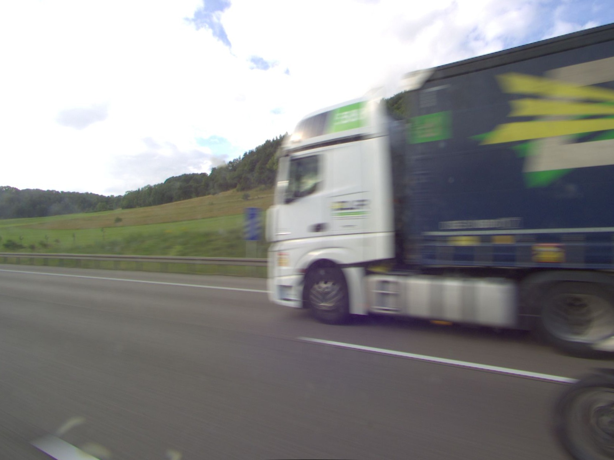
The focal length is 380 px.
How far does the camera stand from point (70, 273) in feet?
57.0

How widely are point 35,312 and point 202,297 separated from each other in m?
3.53

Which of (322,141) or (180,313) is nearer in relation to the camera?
(322,141)

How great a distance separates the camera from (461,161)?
17.8 feet

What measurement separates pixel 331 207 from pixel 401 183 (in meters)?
1.33

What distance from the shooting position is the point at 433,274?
6009mm

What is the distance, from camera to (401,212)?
5941 millimetres

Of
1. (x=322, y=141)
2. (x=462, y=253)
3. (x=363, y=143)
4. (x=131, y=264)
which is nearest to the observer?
(x=462, y=253)

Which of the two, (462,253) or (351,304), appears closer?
(462,253)

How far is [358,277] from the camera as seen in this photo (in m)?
6.34

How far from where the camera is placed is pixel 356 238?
639 centimetres

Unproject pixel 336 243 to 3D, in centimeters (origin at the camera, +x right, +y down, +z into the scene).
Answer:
(52, 22, 658)

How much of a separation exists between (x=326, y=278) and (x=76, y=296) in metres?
7.47

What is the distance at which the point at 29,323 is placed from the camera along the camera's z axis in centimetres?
691

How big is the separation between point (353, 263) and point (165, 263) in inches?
699

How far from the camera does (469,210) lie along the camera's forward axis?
212 inches

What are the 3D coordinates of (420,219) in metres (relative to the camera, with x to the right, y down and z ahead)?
(1.74, -0.15, 5.77)

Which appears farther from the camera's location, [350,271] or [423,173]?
[350,271]

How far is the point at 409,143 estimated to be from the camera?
5912 mm

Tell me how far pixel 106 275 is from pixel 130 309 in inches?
368

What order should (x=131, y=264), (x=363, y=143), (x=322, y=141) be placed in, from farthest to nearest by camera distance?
(x=131, y=264)
(x=322, y=141)
(x=363, y=143)

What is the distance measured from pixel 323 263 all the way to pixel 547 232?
3.41 metres

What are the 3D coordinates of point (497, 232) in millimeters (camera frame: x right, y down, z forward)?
(2631, 27, 5166)
